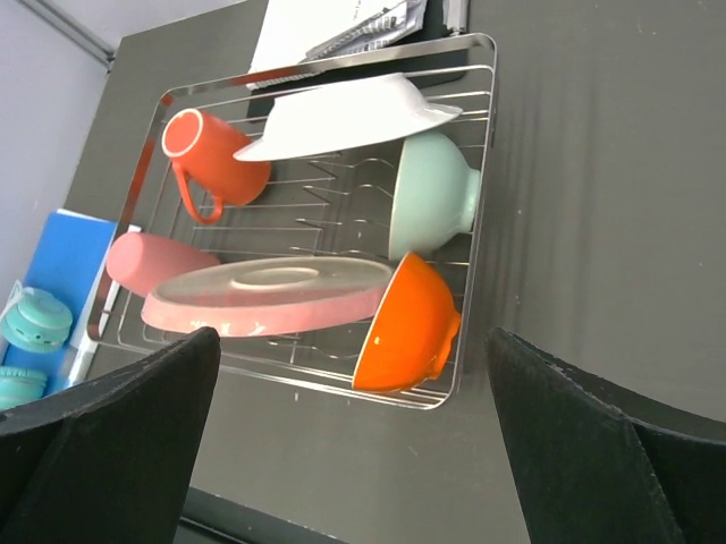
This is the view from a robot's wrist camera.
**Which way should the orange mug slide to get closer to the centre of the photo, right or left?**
right

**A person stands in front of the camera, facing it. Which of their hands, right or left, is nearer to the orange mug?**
right

